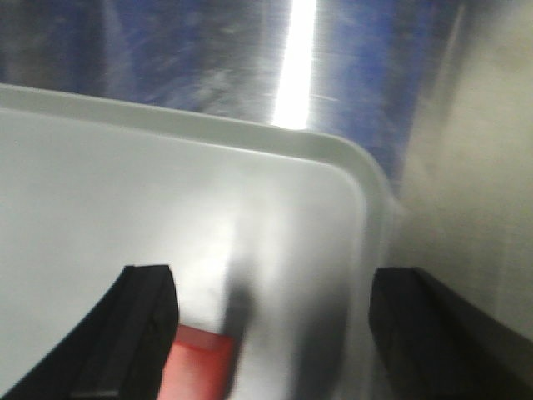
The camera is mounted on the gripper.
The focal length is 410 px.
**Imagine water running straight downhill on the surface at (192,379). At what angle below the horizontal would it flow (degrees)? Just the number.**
2

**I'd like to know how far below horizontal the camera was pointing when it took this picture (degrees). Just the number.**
78

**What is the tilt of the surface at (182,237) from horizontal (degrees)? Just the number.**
1

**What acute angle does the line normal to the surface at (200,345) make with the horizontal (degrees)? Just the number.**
6

